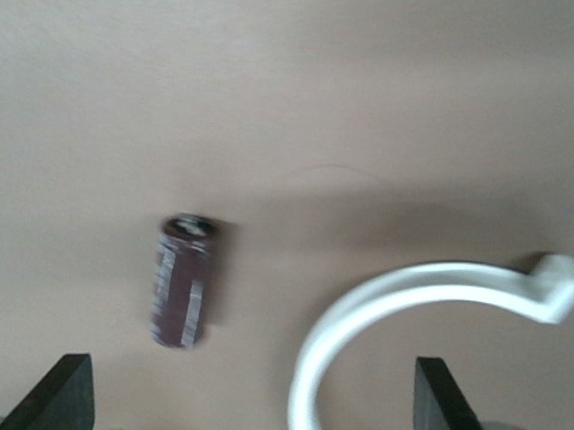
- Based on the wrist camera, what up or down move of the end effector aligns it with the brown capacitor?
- Up by 0.023 m.
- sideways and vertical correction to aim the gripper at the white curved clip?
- Right by 0.129 m, then up by 0.002 m.
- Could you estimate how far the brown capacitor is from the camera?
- 0.261 m.
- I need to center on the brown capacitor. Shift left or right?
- Left.
